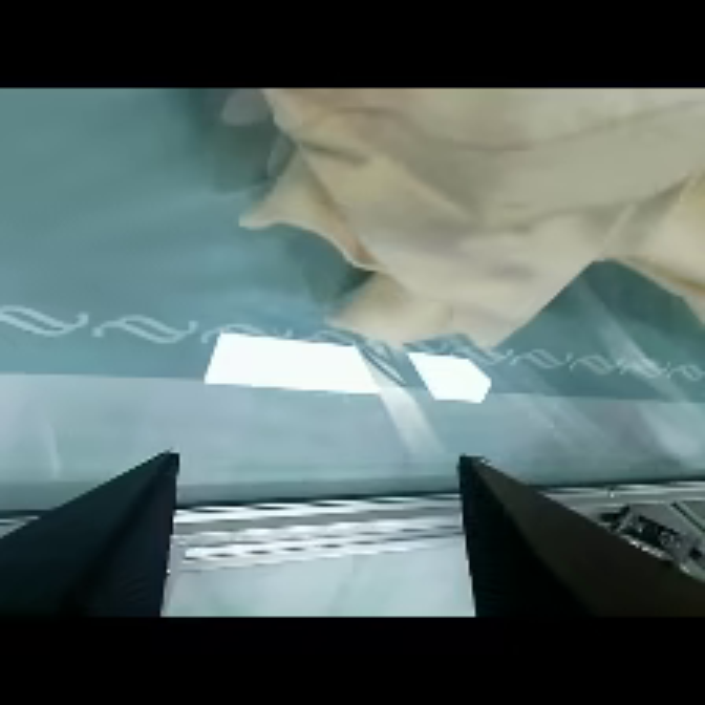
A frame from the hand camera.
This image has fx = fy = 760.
[request] Point 678,501 is how far from the camera, in centimeters?
[reply] 43.2 centimeters
[request] Guess how far point 574,467 is from the lens. Report lengths in centimeters.
[reply] 38.7 centimeters
[request] In terms of distance from the camera, by what margin does point 451,398 exceed point 350,143, in centimeters?
[reply] 9.2 centimeters
